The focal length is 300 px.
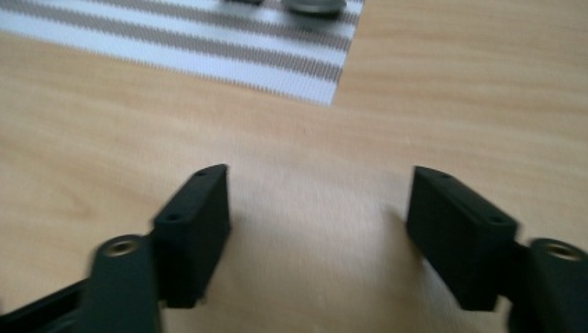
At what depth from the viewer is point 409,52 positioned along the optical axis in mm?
154

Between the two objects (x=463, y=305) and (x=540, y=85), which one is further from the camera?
(x=540, y=85)

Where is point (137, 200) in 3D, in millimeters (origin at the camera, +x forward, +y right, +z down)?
(112, -58, 13)

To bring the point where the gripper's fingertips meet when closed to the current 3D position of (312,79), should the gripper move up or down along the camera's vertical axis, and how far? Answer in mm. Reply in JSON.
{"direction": "up", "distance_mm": 48}

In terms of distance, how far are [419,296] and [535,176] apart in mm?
70

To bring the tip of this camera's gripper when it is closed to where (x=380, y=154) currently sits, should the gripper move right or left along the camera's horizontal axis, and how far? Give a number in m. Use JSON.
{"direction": "right", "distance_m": 0.027}

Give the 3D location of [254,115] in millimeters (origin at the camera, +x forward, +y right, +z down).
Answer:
(132, -17, -22)

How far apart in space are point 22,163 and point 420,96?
17.1 cm

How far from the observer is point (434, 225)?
77mm

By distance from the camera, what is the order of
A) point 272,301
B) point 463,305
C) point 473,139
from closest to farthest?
point 463,305
point 272,301
point 473,139

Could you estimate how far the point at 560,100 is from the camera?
0.138m

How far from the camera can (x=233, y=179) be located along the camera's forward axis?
11.7 cm

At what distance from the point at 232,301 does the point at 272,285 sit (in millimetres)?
13

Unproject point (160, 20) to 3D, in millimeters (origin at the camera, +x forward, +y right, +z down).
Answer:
(166, -74, -81)

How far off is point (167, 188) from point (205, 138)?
26 millimetres

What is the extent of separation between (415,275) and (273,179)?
5.9 centimetres

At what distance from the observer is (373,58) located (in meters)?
0.151

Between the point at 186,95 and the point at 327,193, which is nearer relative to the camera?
the point at 327,193

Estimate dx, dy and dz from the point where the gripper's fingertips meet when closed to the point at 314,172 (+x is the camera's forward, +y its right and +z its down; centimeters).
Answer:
(0.6, -0.1, -0.4)

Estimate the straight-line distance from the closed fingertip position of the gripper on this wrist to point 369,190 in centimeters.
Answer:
2.0

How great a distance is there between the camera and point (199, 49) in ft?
0.505

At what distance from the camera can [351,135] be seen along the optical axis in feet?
0.418

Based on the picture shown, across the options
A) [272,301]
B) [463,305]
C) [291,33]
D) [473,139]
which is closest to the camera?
[463,305]

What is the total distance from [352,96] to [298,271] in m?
0.081

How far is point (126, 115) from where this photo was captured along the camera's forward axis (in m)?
0.133

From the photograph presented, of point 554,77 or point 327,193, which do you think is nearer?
point 327,193

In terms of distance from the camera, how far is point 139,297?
4.9 cm
